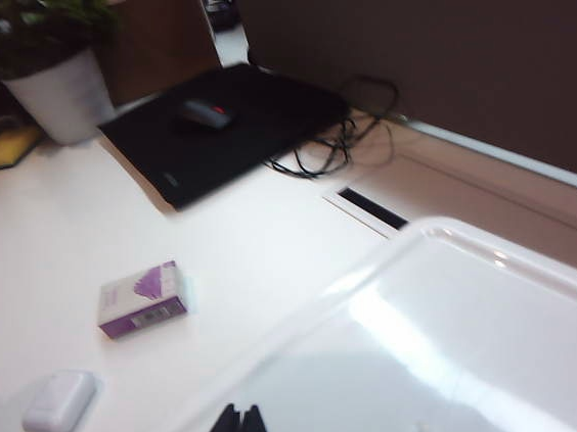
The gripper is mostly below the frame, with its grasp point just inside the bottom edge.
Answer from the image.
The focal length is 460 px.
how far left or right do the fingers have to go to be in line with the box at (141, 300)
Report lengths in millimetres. Left 130 millimetres
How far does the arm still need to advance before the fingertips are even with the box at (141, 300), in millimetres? 270 millimetres
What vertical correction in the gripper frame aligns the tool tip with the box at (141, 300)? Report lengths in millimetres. Down 185 millimetres
